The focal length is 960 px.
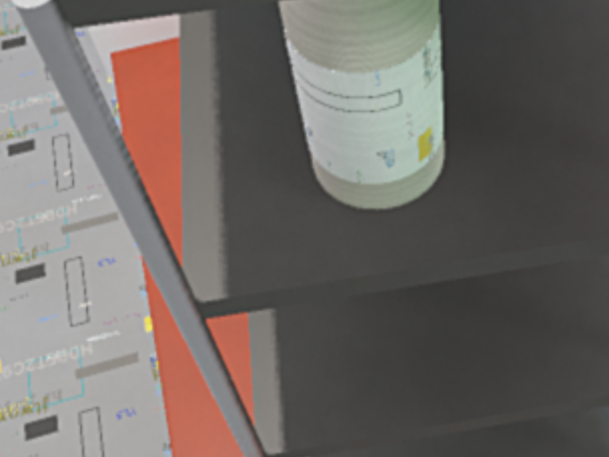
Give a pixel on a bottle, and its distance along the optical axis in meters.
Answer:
[369, 89], 0.286 meters

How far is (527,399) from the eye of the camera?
433 millimetres

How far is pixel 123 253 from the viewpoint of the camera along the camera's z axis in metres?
1.66

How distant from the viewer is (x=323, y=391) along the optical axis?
45.1cm

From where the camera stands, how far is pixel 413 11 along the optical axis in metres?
0.27
